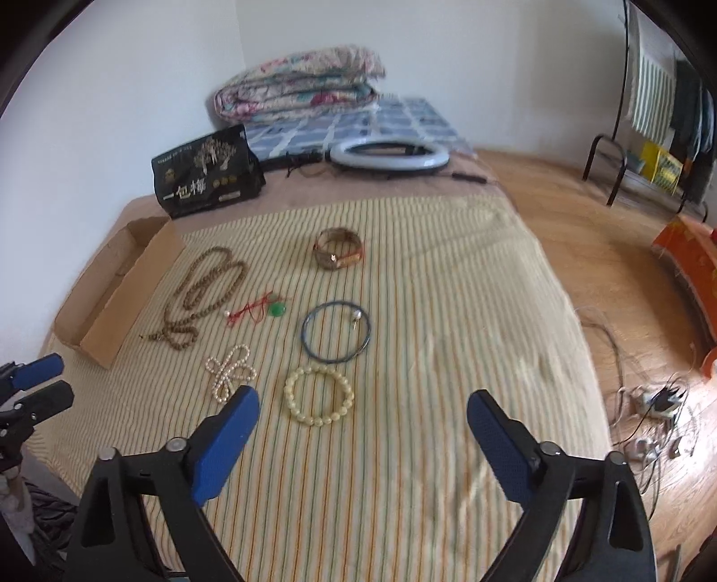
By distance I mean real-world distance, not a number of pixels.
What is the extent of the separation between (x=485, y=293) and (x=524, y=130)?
175.9 cm

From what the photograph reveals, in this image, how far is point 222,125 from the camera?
998mm

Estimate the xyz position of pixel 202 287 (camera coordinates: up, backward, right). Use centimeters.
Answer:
(3.1, -32.4, -21.1)

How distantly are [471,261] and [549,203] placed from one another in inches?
44.29

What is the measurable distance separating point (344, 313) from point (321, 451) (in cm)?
14.0

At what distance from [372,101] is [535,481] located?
128.4 cm

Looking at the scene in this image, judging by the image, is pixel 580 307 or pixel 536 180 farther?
pixel 536 180

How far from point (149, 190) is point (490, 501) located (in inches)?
43.78

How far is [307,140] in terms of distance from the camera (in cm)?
72.9

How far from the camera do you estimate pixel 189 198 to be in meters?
0.452

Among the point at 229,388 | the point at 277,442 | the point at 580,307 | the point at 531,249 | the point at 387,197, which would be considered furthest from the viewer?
the point at 580,307

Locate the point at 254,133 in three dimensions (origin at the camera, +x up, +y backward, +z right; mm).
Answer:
(724, -891, -432)

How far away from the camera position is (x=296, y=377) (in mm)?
245

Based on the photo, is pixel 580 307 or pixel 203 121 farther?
pixel 203 121

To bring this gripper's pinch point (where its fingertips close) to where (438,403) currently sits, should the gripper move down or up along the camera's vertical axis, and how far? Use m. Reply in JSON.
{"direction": "down", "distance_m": 0.042}

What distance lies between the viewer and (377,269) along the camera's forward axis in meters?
0.320

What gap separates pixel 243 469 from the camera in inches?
7.59

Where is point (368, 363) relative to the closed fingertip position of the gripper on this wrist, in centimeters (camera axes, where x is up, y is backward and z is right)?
(-1.1, -12.0, 0.6)

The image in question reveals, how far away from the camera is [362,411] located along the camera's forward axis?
22.3 cm

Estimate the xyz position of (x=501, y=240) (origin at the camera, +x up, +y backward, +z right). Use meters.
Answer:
(0.097, -0.334, 0.192)

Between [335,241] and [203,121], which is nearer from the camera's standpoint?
[335,241]

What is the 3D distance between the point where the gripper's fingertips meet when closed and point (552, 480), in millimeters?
94

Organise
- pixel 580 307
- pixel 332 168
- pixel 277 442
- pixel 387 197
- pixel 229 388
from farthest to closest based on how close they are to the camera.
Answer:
1. pixel 580 307
2. pixel 332 168
3. pixel 387 197
4. pixel 229 388
5. pixel 277 442

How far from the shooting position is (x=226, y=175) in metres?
0.433

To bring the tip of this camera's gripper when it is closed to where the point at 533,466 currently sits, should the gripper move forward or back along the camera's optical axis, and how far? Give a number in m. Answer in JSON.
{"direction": "back", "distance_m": 0.072}

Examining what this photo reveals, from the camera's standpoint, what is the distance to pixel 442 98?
1208 millimetres

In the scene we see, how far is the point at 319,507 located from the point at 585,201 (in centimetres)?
171.2
